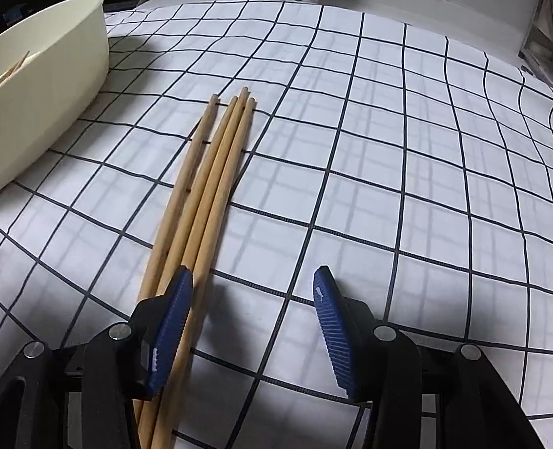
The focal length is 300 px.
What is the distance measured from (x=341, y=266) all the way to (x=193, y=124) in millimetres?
138

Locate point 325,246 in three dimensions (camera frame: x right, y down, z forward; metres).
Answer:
(0.024, 0.011, 0.149)

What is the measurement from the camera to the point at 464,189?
168 millimetres

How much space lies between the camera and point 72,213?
0.155 metres

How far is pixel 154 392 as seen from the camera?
0.212 feet

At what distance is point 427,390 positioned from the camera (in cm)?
6.8

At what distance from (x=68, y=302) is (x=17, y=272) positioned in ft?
0.166

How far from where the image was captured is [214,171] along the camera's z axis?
0.551ft

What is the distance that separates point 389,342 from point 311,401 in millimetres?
56

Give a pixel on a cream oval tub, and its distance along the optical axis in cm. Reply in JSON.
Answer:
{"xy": [7, 126], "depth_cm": 12.9}

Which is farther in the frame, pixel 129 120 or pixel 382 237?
pixel 129 120

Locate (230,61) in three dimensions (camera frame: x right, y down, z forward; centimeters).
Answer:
(-4.0, -14.8, 24.2)

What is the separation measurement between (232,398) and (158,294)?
5.8cm

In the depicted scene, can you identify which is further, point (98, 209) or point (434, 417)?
point (98, 209)

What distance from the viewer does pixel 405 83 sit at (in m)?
0.228

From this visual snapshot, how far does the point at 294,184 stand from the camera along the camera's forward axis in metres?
0.168

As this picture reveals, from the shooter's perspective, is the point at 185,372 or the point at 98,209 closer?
the point at 185,372

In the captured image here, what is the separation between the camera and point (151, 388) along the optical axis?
0.064 m
